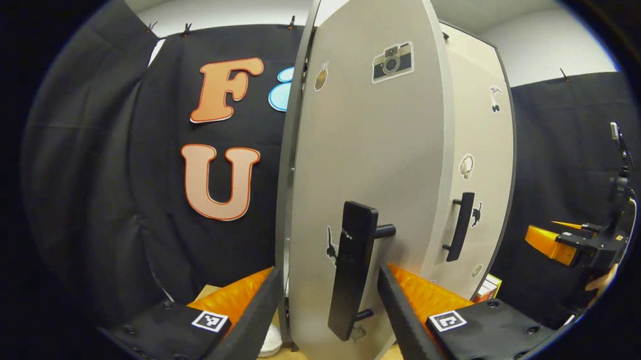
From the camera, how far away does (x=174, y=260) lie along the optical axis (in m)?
0.72

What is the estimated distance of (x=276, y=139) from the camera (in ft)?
2.51

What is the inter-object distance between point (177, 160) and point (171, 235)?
1.238ft

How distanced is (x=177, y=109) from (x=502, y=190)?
44.98 inches

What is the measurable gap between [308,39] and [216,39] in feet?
2.37

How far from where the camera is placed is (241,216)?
2.541 ft

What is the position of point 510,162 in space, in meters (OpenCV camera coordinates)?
(0.490, -0.048, 0.372)

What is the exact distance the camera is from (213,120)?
0.71m

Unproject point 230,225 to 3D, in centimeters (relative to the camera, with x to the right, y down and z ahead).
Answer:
(-36.3, 20.9, 77.0)

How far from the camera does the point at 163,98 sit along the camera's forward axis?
2.073 ft

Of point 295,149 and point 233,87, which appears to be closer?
point 295,149

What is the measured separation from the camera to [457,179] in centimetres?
32.4

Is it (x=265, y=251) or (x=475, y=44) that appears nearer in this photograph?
(x=475, y=44)

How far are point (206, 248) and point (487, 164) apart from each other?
3.375 ft

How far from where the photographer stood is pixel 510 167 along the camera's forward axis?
0.37 metres

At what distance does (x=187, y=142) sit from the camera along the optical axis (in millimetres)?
696

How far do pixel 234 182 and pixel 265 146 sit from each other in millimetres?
199

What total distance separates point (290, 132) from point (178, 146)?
0.64 meters

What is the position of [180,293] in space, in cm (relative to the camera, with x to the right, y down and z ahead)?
(-71.4, 65.2, 72.2)

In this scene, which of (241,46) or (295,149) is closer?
(295,149)

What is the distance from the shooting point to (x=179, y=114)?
26.48 inches
